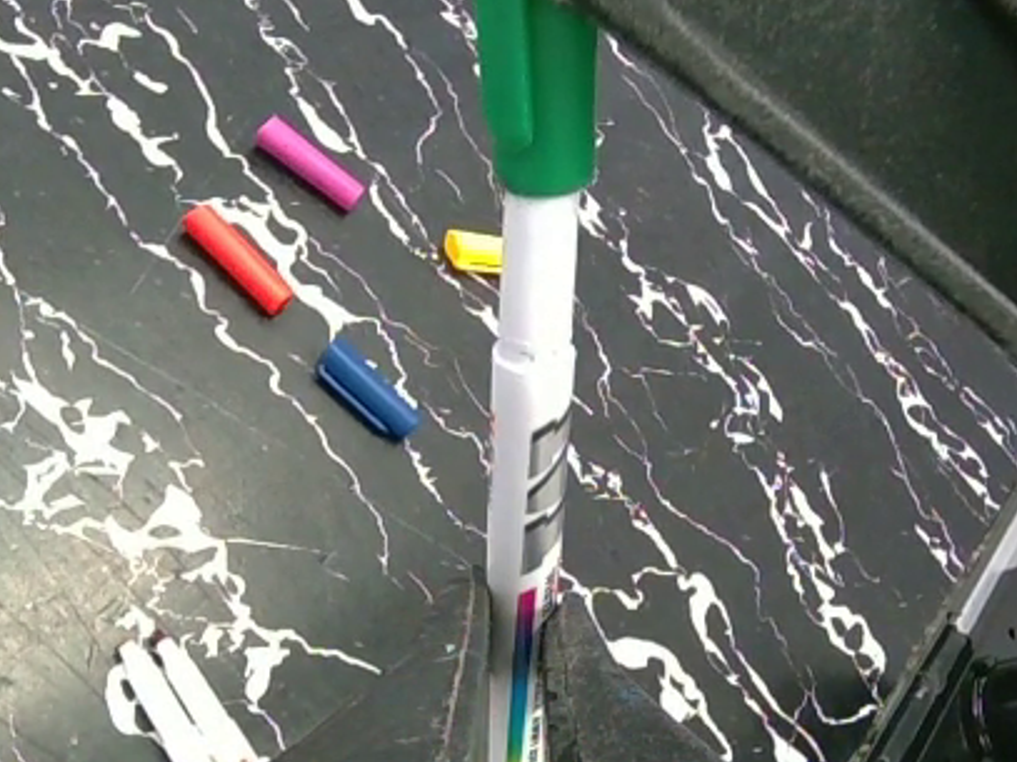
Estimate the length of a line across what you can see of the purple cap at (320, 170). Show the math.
Actual size ≈ 4.2 cm
Edge pixels: (264, 128), (359, 200)
Size in pixels = √((359 - 264)² + (200 - 128)²) = 119 px
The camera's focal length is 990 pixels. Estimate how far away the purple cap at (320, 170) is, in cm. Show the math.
Distance = focal length · actual size / size in pixels = 990 · 4.2 / 119 = 34.9 cm
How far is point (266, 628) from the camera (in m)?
0.30
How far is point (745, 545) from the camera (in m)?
0.43
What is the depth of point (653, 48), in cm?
8.5
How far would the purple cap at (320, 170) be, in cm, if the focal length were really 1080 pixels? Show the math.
Distance = focal length · actual size / size in pixels = 1080 · 4.2 / 119 = 38.1 cm
